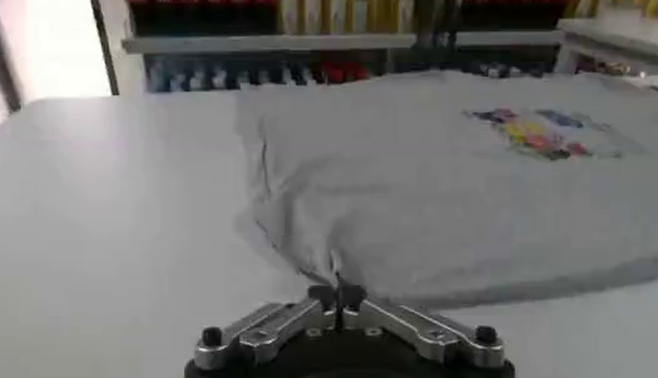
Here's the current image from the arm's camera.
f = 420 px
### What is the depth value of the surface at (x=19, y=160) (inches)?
15.1

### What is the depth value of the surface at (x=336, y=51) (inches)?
51.0

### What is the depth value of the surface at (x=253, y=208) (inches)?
12.5

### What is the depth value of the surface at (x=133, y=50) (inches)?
46.1

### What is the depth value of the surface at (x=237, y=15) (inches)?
47.3

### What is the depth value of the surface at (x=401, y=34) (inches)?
51.8

